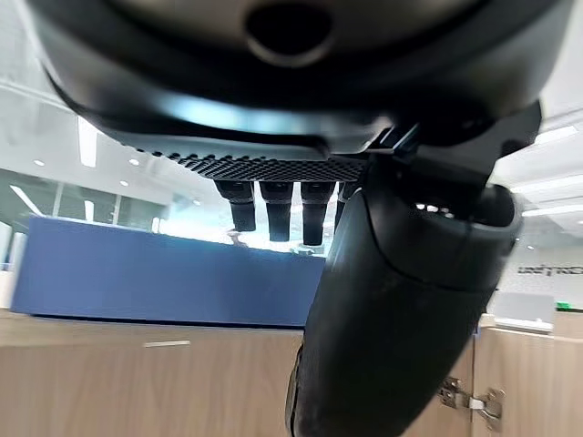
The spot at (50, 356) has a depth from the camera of 16 cm.
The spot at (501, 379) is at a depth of 42 cm.
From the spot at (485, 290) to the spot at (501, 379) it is 49 cm.
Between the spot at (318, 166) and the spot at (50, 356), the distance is 20 cm.
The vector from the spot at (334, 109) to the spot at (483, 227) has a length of 4 cm.
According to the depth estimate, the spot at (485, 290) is 6 cm from the camera.
